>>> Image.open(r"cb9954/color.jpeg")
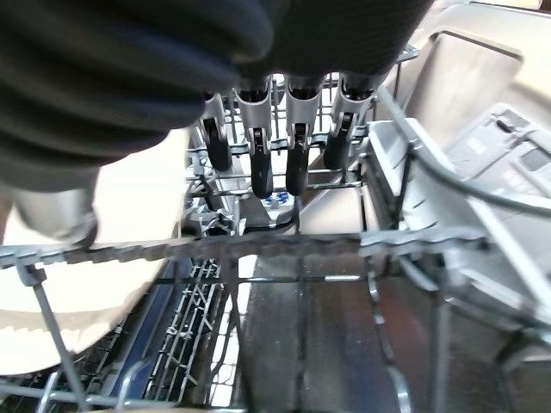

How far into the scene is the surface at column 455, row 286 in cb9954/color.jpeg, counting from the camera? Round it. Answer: 5 inches
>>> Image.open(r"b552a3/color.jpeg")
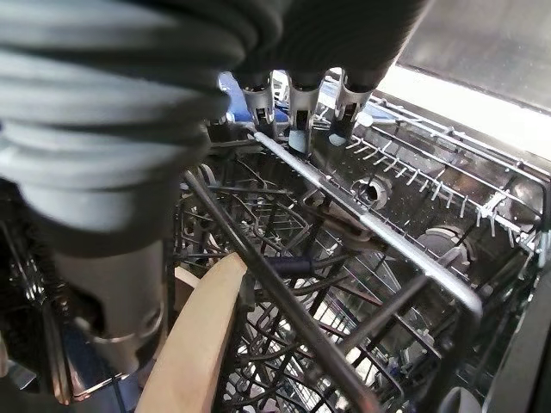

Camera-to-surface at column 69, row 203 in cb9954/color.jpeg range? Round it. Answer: 4 inches
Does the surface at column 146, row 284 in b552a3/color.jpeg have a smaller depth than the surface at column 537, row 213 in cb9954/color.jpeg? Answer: yes
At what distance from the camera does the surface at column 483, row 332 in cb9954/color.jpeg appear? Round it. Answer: 7 inches
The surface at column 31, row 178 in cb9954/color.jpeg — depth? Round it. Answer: 3 inches
